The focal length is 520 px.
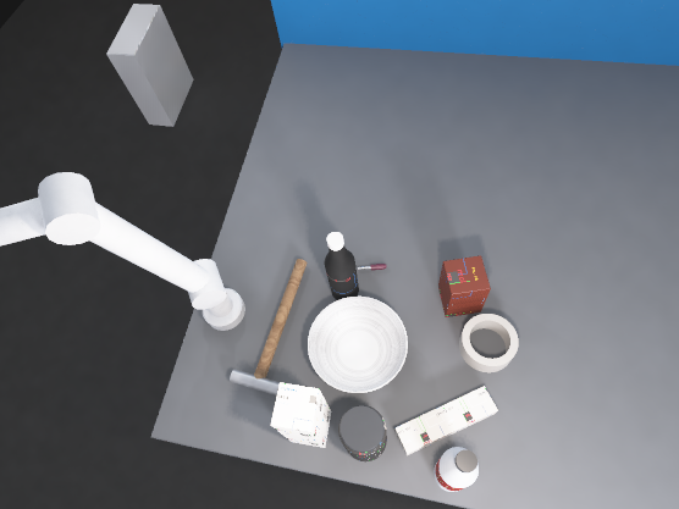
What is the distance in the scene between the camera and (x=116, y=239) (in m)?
0.751

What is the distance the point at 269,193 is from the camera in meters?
1.268

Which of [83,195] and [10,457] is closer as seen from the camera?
[83,195]

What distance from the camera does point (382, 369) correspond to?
3.399 ft

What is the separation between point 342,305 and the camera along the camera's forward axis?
107.6 centimetres

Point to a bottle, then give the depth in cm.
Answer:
(456, 469), 77.2 cm

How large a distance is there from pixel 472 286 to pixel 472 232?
0.225m

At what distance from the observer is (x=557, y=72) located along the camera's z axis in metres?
1.360

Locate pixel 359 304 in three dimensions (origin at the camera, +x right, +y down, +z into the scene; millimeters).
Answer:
(41, 104, 1078)

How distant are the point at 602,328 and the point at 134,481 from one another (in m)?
1.660

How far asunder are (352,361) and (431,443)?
0.214 meters

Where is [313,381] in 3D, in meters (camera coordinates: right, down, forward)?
(-0.053, 0.256, 1.049)

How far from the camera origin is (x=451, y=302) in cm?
101.0

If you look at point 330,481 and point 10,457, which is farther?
point 10,457

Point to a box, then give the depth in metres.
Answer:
(302, 414), 0.825 metres

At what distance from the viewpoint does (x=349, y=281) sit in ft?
3.390

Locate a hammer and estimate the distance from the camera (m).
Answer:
[272, 338], 1.071 m

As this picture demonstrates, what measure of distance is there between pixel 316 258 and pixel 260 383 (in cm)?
30.7

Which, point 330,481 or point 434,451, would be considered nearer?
point 434,451

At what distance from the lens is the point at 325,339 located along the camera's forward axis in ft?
3.509
